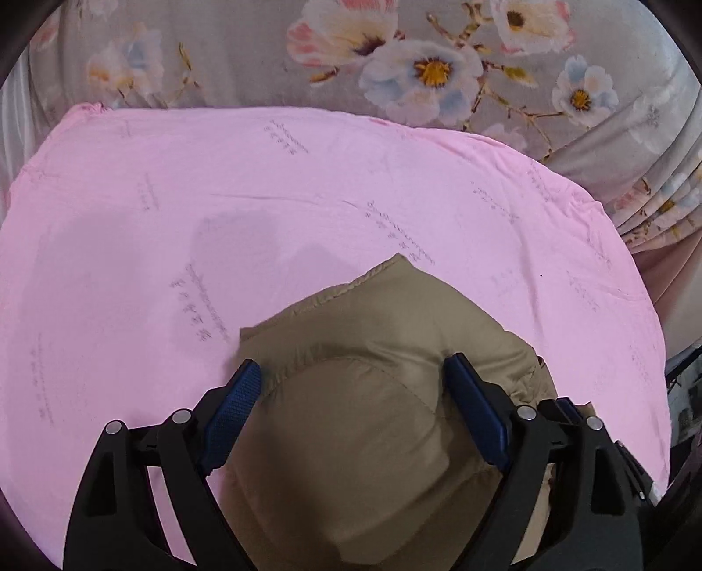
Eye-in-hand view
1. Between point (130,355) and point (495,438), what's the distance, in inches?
10.5 in
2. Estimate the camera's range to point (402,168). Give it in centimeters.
37.6 cm
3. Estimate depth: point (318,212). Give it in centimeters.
30.9 cm
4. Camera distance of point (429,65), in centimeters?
33.2 cm
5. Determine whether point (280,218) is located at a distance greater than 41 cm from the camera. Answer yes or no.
no
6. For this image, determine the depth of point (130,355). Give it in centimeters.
17.7 cm
